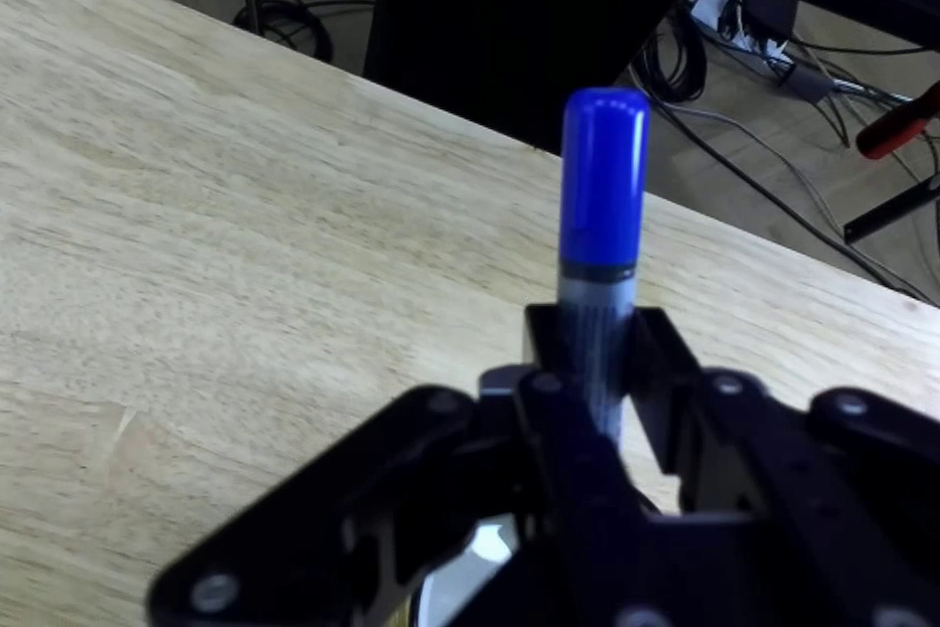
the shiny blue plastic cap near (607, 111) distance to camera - 15 cm
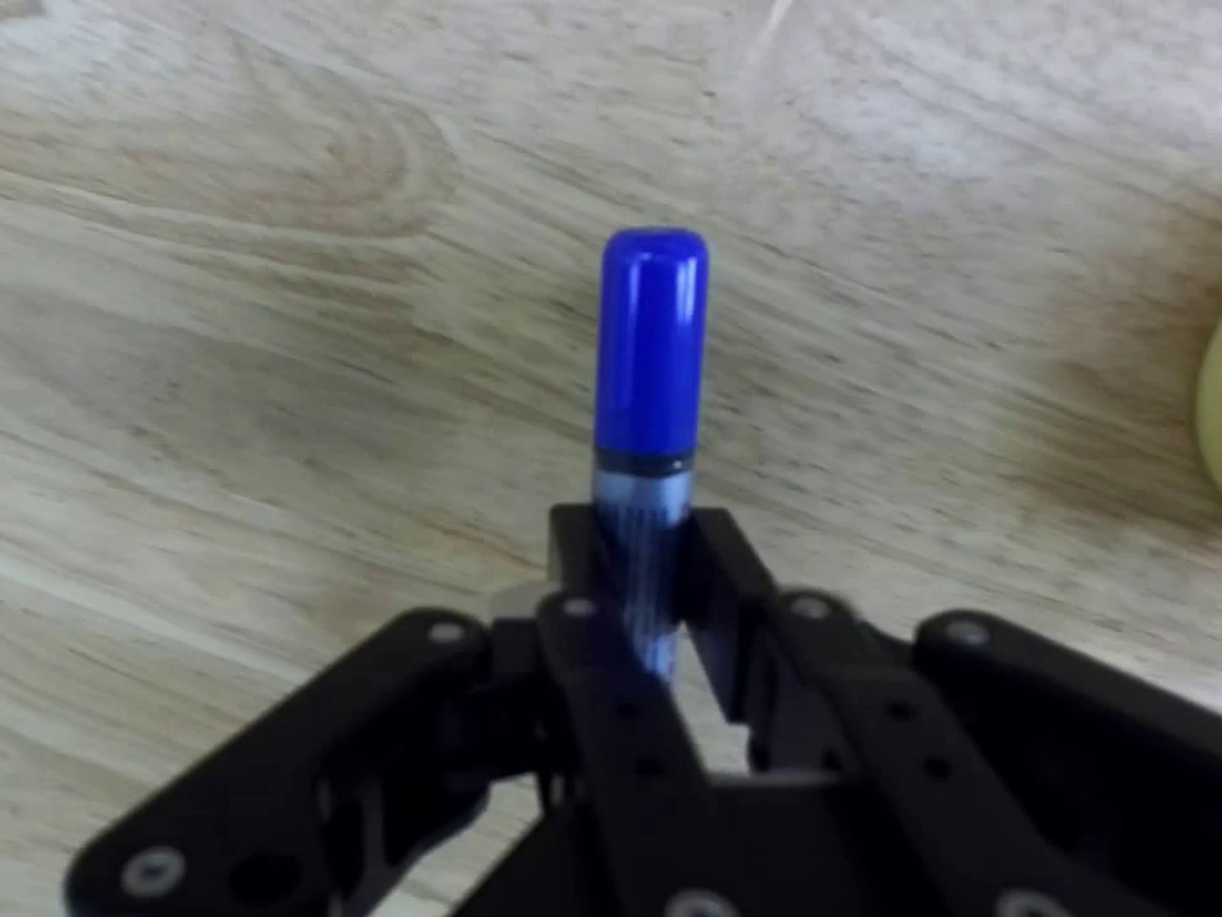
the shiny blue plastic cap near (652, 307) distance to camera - 15 cm
